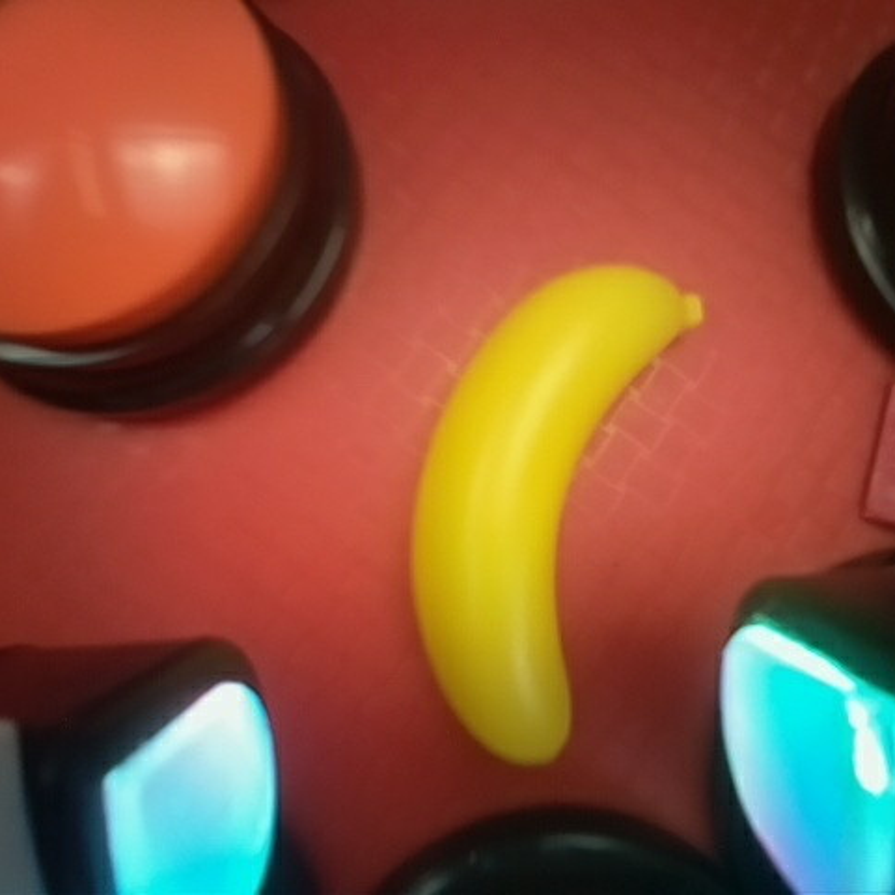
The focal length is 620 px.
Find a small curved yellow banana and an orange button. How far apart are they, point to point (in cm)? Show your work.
Small curved yellow banana: at (537, 390), depth: about 10.1 cm
Orange button: at (114, 131), depth: about 9.0 cm
Offset across the image: about 7.7 cm
Depth offset = 10.1 - 9.0 = 1.1 cm
Total distance = sqrt(offset across the image^2 + depth offset^2) = sqrt(7.7^2 + 1.1^2) = 7.8 cm
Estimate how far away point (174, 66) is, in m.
0.09
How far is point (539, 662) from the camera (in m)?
0.10
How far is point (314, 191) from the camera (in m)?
0.11
